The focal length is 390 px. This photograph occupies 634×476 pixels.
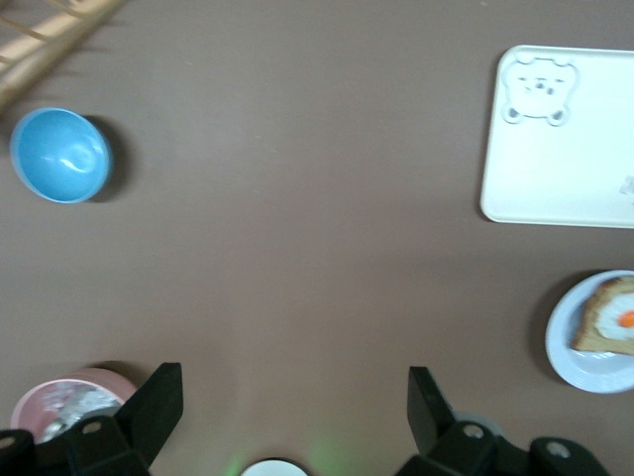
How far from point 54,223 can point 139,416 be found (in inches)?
25.32

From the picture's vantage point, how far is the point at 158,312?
661mm

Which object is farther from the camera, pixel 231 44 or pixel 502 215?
pixel 502 215

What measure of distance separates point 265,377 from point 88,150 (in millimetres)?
474

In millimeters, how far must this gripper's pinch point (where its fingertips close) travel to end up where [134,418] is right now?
68

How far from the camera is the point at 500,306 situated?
0.664 metres

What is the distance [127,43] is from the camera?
1.877ft

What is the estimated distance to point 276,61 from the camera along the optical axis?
579 millimetres

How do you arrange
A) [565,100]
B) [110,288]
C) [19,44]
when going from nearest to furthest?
1. [19,44]
2. [565,100]
3. [110,288]

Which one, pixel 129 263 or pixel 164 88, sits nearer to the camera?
pixel 164 88

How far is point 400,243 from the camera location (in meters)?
0.639

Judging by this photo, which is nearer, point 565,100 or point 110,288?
point 565,100

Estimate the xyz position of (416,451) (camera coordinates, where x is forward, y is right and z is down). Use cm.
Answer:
(72.1, 18.2, 39.6)

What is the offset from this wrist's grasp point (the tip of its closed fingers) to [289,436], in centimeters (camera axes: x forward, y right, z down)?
(54.9, -4.6, 30.0)

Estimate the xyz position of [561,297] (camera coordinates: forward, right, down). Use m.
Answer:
(0.662, 0.419, 0.095)

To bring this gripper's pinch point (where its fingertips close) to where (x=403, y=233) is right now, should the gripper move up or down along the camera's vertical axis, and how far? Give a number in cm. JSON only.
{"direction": "up", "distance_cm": 7.7}

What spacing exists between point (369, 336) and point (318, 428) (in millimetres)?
205

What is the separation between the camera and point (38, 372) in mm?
682

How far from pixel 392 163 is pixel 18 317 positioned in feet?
2.267

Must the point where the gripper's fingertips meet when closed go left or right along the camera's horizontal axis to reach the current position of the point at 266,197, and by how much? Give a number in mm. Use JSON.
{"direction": "left", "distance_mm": 76}

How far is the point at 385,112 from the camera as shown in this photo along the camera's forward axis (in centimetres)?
59.6

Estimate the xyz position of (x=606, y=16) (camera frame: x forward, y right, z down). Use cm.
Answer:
(57.0, 42.7, -33.7)

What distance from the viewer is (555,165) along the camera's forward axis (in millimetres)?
613

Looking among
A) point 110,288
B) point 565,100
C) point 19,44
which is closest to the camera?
point 19,44

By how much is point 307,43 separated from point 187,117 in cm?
21.6

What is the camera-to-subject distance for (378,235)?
0.636 metres

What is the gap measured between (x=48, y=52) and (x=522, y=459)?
0.717 metres
